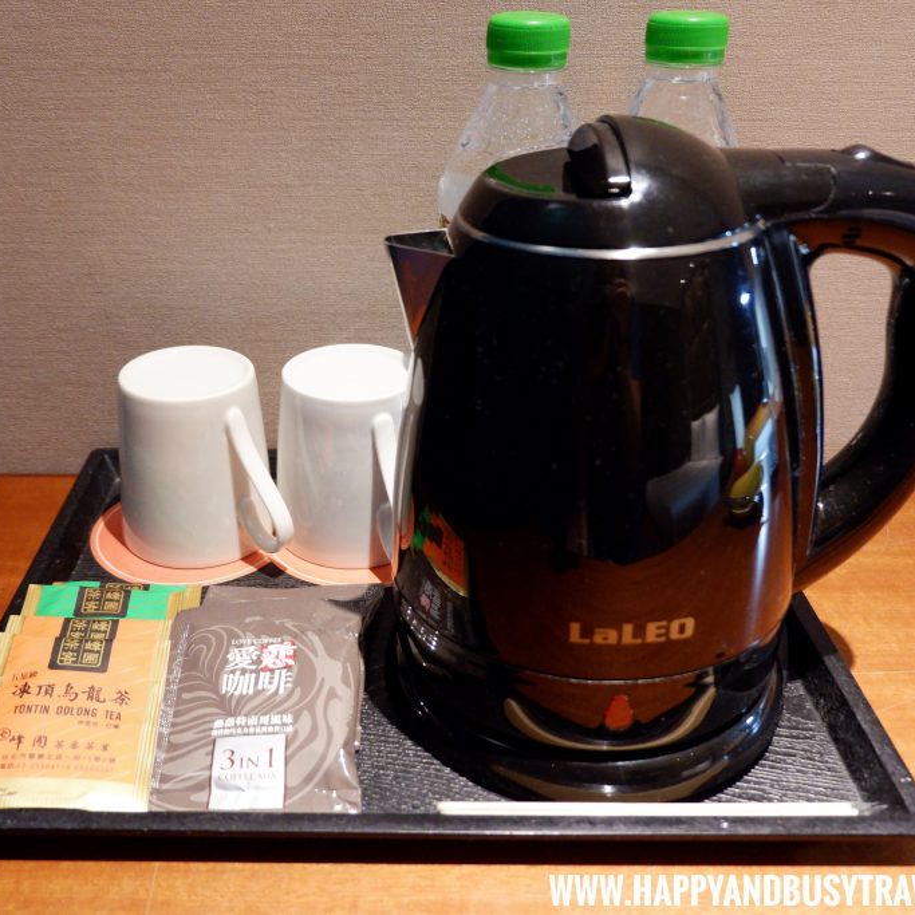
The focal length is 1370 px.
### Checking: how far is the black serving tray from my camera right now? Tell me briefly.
Roughly 48.8 centimetres.

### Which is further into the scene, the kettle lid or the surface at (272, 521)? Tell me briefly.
I'd go with the surface at (272, 521).

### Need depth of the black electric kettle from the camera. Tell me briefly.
The camera is 42.6 centimetres from the black electric kettle.

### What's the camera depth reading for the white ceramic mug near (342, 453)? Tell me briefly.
The camera is 56.7 centimetres from the white ceramic mug near (342, 453).

